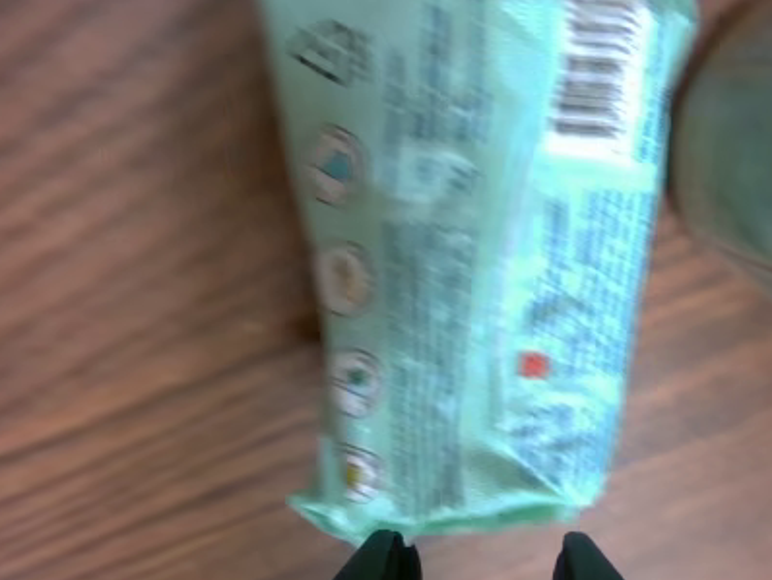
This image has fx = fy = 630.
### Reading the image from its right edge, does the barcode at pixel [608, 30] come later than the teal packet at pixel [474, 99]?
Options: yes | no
no

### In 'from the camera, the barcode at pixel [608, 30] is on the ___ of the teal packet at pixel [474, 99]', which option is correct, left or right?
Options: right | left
right

